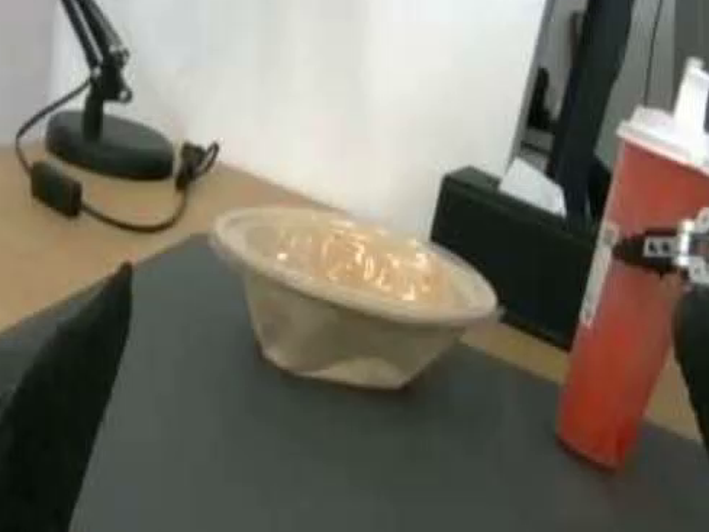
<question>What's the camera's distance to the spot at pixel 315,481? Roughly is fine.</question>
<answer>The spot at pixel 315,481 is at a depth of 16 in.</answer>
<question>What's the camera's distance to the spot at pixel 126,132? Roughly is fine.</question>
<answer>The spot at pixel 126,132 is at a depth of 33 in.</answer>
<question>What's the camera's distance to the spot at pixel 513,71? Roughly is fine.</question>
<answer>The spot at pixel 513,71 is at a depth of 35 in.</answer>
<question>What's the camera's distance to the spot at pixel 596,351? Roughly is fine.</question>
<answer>The spot at pixel 596,351 is at a depth of 20 in.</answer>
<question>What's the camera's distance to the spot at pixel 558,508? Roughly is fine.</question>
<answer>The spot at pixel 558,508 is at a depth of 18 in.</answer>
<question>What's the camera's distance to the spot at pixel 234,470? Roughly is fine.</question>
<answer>The spot at pixel 234,470 is at a depth of 16 in.</answer>
